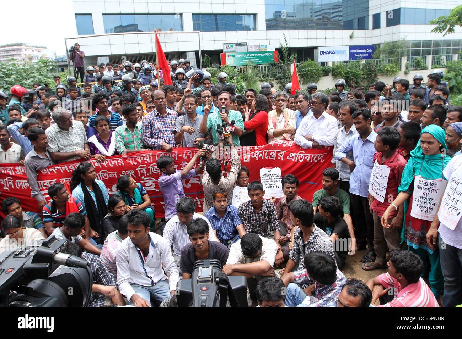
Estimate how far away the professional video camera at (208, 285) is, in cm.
158.4
